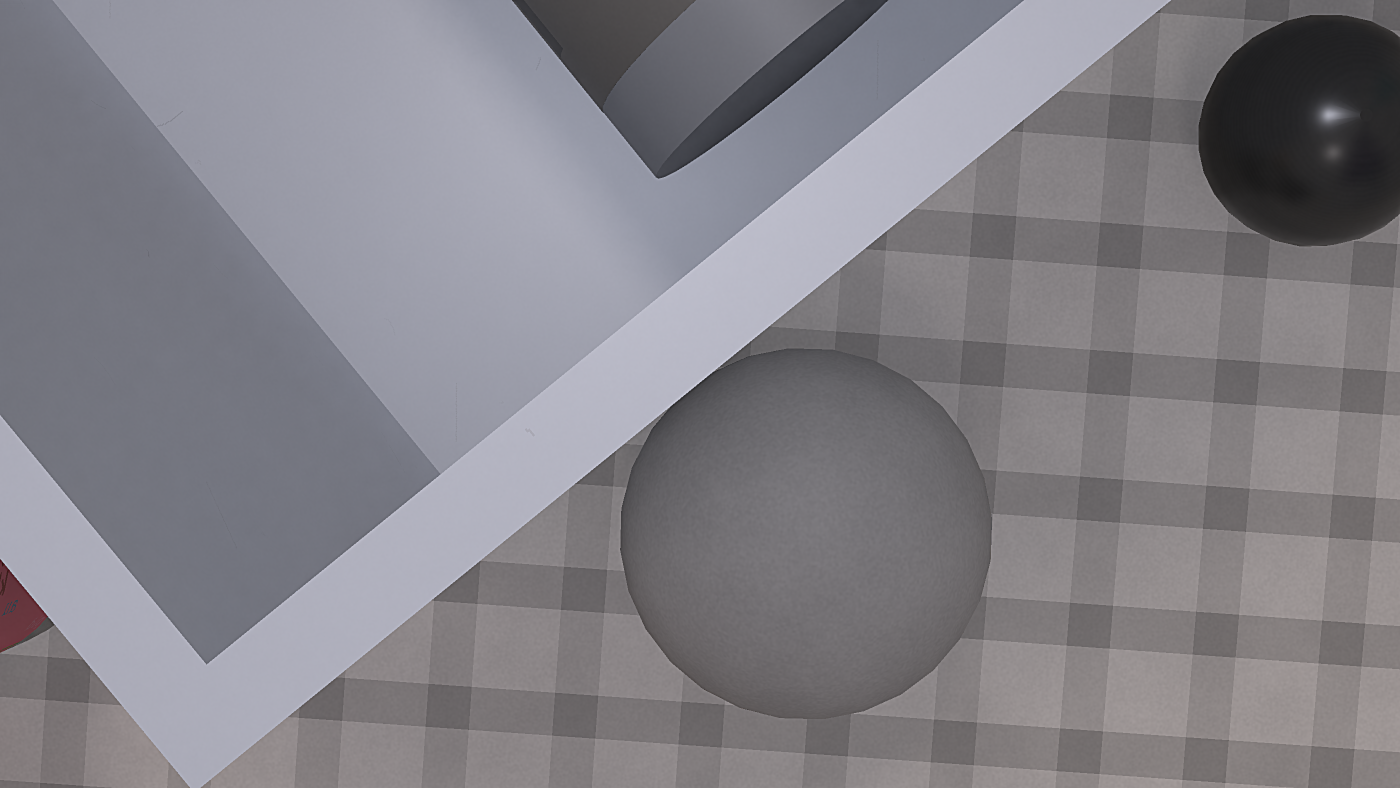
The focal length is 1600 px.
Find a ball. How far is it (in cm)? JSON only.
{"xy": [806, 533], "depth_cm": 25.6}
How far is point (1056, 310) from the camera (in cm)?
32.1
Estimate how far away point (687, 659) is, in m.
0.273
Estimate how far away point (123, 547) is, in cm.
15.4
